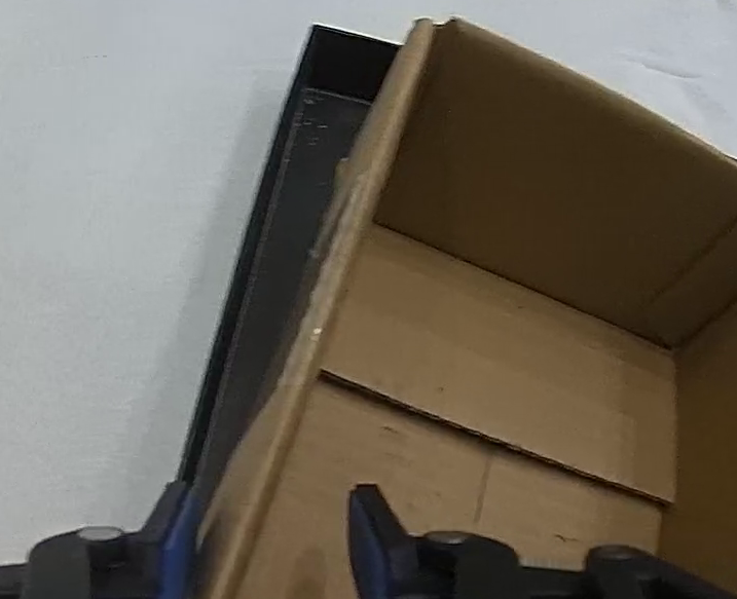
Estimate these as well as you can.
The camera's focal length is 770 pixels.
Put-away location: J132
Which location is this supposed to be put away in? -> It should be put away in location J132.
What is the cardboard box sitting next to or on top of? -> The cardboard box is resting in or over a black tray, part of which shows along its left side.
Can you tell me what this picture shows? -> It shows an open, empty cardboard box with a black tray beside or beneath it on a white surface, with dark gripper parts at the bottom edge.
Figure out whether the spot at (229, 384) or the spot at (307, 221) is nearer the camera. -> spot at (229, 384)
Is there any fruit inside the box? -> No, there's no fruit in it.
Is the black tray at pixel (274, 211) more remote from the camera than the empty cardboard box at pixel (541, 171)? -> Yes.
